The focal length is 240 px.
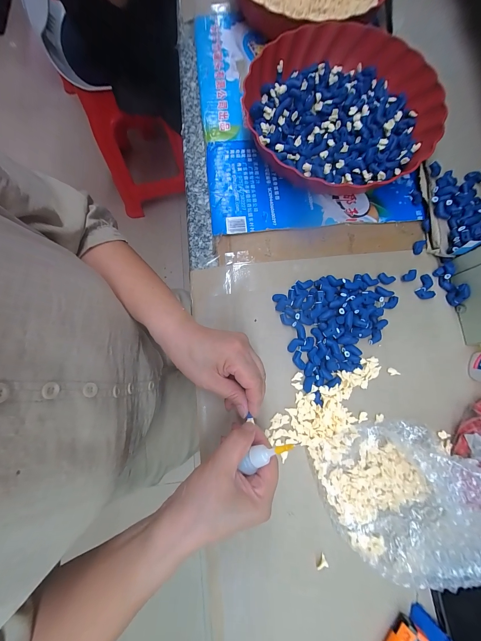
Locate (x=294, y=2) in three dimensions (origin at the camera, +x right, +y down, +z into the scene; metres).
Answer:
(0.086, -0.502, 0.378)

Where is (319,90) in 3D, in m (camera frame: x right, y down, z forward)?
(0.101, -0.295, 0.309)

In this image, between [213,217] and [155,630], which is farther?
[155,630]

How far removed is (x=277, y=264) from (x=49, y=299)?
0.776 feet

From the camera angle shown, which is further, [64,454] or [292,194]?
[292,194]

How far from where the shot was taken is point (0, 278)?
15.3 centimetres

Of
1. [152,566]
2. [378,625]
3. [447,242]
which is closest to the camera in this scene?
[152,566]

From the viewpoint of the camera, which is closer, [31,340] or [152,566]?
[31,340]

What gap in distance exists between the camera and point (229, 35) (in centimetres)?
39.9

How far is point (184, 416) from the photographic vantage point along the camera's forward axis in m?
0.379

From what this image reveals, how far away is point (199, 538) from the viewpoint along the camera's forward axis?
0.184m

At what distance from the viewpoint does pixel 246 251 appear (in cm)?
31.0

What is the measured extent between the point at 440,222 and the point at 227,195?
272 mm

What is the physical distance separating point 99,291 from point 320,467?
28.8 cm

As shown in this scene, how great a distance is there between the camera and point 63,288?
0.190 meters

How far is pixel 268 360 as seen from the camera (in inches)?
11.17

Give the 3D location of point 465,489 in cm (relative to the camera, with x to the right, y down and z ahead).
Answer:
(18.7, 14.1, 20.6)

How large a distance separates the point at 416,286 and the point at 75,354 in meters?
0.381

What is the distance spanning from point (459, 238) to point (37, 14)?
1.061 meters

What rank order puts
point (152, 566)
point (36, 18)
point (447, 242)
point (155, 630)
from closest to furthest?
1. point (152, 566)
2. point (447, 242)
3. point (36, 18)
4. point (155, 630)

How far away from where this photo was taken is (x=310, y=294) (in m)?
0.297

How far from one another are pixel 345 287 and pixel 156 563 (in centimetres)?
31.4

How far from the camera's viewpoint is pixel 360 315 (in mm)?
279
